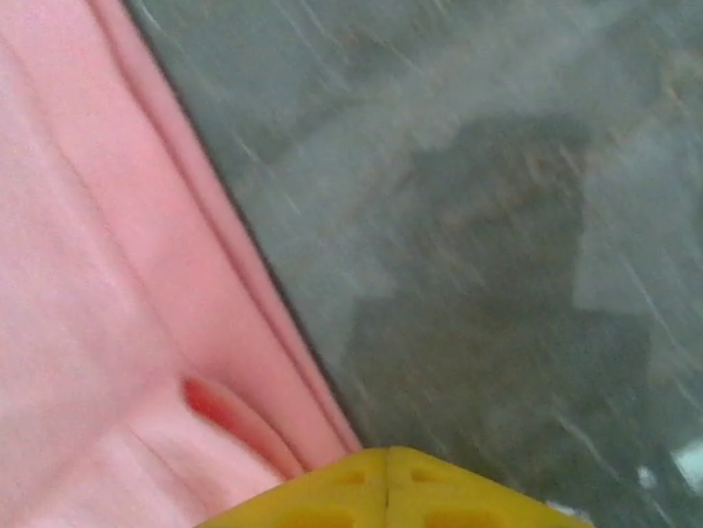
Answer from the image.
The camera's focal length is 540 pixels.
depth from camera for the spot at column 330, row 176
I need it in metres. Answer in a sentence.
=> The estimated depth of the spot at column 330, row 176 from the camera is 0.091 metres.
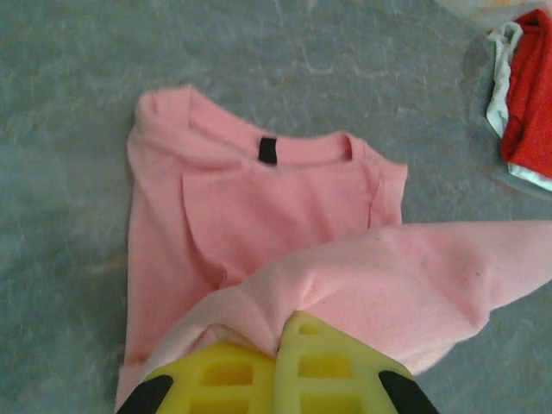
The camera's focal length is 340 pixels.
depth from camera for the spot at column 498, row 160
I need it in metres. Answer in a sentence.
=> The estimated depth of the spot at column 498, row 160 from the camera is 0.464 metres.
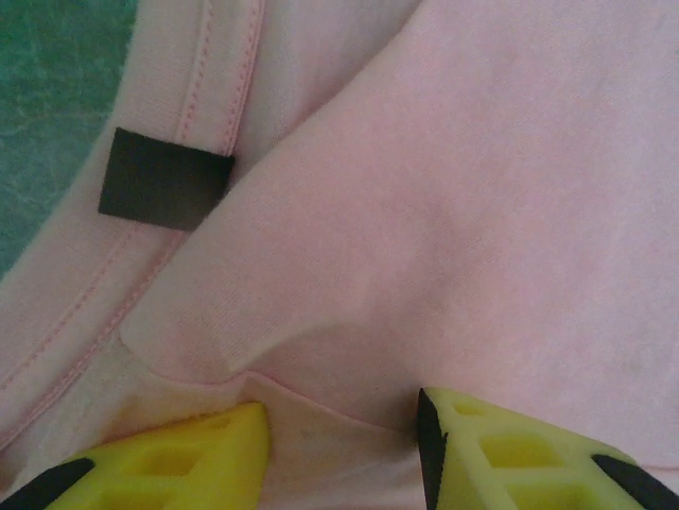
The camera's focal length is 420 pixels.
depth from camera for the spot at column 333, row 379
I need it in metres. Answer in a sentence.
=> The estimated depth of the spot at column 333, row 379 from the camera is 0.100 metres.
